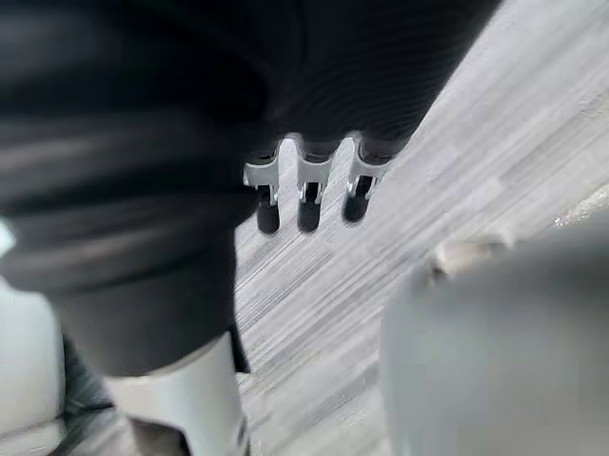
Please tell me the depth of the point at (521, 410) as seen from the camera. about 14.8 centimeters
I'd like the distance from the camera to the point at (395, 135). about 8.6 centimeters
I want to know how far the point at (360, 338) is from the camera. about 57.2 centimeters
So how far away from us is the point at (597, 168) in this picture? about 44.3 centimeters
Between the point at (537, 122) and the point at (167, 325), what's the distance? about 65.6 centimeters
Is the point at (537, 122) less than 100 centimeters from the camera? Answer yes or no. yes
